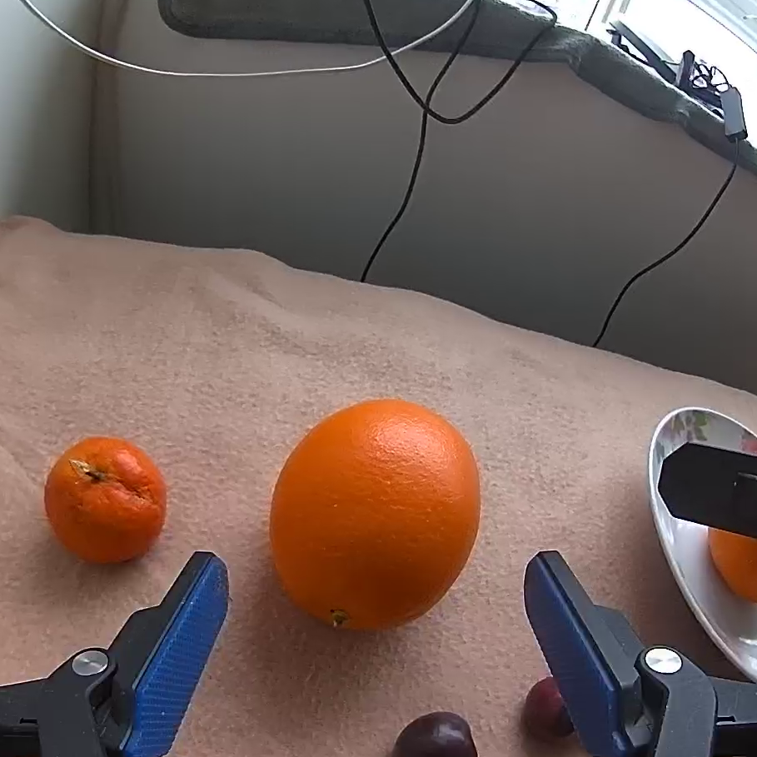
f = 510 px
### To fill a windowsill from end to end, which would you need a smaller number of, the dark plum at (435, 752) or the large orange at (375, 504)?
the large orange

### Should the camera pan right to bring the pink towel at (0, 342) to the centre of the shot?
no

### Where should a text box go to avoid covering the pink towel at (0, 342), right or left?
right

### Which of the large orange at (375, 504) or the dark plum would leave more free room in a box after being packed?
the dark plum

